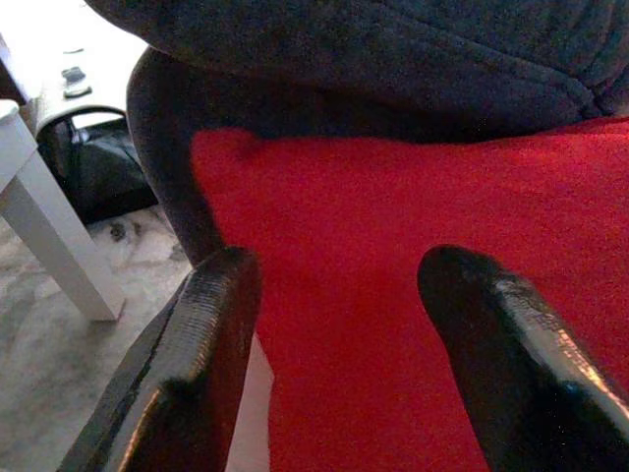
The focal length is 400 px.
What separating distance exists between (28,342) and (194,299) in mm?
748

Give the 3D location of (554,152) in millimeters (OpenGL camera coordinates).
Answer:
(90, 31, -151)

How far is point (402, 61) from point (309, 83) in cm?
3.6

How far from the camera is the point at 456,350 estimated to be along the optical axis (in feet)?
0.289

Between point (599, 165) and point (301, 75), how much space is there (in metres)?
0.113

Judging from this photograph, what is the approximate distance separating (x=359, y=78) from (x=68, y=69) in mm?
815

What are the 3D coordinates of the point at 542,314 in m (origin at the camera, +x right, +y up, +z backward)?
(0.037, -0.013, -0.065)

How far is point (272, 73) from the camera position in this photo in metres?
0.151

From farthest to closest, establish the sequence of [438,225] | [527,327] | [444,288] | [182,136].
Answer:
[182,136] → [438,225] → [444,288] → [527,327]

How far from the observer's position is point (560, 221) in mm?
132

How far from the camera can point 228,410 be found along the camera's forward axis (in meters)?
0.072

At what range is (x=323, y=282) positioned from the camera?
14.5cm

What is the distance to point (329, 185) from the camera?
0.158m

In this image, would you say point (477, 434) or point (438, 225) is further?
point (438, 225)

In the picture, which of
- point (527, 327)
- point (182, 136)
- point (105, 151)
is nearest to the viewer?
point (527, 327)

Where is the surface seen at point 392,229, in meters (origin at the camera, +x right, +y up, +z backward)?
(0.027, 0.002, -0.144)

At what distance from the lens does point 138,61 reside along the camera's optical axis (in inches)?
7.38

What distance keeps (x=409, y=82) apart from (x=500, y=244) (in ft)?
0.220

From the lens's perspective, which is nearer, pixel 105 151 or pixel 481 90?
pixel 481 90

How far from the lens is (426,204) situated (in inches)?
5.78

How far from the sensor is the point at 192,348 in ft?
0.197

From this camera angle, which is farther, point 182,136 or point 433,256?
point 182,136

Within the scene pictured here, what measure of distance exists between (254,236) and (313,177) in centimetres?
3.5
